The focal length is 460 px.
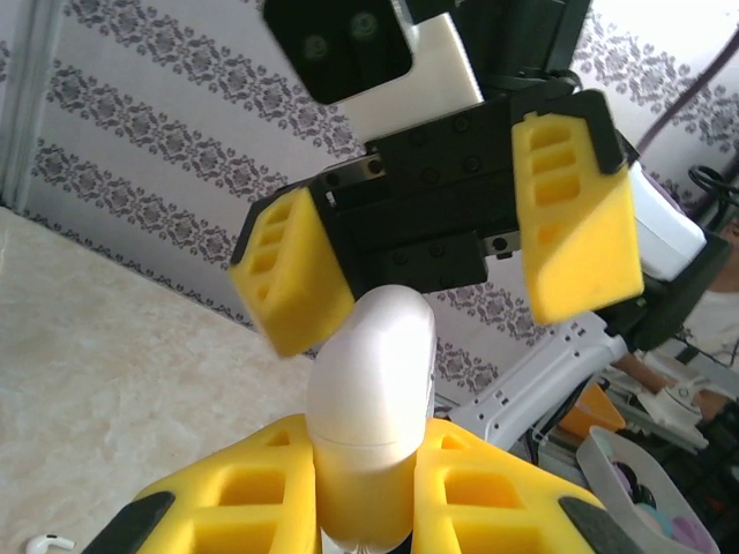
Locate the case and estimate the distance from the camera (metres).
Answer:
(370, 398), 0.074 metres

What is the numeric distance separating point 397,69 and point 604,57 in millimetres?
622

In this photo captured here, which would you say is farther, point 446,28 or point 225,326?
point 225,326

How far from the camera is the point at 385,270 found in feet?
0.648

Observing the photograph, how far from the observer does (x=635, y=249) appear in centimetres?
11.0

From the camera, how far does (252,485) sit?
7.1 cm

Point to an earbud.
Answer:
(46, 540)

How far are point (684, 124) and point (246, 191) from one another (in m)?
0.667

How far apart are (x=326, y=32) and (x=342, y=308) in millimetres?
96

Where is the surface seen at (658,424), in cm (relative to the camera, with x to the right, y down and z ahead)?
(78.8, 38.1, 119.2)

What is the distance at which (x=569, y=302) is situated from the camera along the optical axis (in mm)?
105

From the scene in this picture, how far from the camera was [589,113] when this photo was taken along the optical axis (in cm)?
12.5

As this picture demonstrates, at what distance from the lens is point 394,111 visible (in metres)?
0.168

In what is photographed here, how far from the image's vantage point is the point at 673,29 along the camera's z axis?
60.9cm

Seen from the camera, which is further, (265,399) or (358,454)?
(265,399)

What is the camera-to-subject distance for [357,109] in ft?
0.556

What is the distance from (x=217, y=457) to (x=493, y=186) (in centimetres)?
13.7

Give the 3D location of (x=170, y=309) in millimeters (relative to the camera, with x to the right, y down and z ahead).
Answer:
(-295, 45, 697)

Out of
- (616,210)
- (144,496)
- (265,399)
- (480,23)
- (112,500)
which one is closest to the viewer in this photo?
(144,496)
